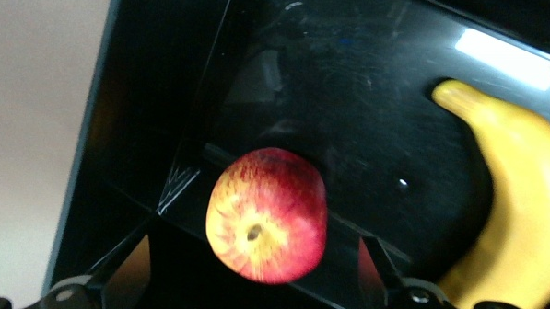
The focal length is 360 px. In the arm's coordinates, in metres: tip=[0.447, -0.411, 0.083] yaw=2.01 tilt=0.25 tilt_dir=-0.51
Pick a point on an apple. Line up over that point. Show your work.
Apple: at (266, 215)
Going straight down, the gripper lands at: (265, 230)
Gap right in the image: about 0.000 m
Gap up in the image: about 0.008 m
Image right, in the arm's axes = (cos(yaw), sin(yaw)) = (cos(2.01), sin(2.01)) = (-0.425, 0.905)
Image up, in the arm's axes = (-sin(yaw), cos(yaw)) = (-0.905, -0.425)
Move = gap right * image right + gap up * image up = 0.000 * (-0.425, 0.905) + 0.008 * (-0.905, -0.425) = (-0.007, -0.003) m
Target = tip + move = (0.447, -0.411) + (-0.007, -0.003) = (0.440, -0.414) m
Distance to move = sqrt((-0.007)^2 + (-0.003)^2) = 0.008 m
Lined up already (within 0.02 m)? 0.008 < 0.02, so yes
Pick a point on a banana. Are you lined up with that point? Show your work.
Banana: at (516, 264)
Going straight down, the gripper lands at: (265, 230)
Gap right in the image: about 0.131 m
Gap up in the image: about -0.023 m
Image right, in the arm's axes = (cos(yaw), sin(yaw)) = (cos(2.01), sin(2.01)) = (-0.425, 0.905)
Image up, in the arm's axes = (-sin(yaw), cos(yaw)) = (-0.905, -0.425)
Move = gap right * image right + gap up * image up = 0.131 * (-0.425, 0.905) + (-0.023) * (-0.905, -0.425) = (-0.035, 0.128) m
Target = tip + move = (0.447, -0.411) + (-0.035, 0.128) = (0.412, -0.283) m
Distance to move = sqrt((-0.035)^2 + 0.128^2) = 0.133 m
Lined up (within 0.02 m)? 0.133 >= 0.02, so no
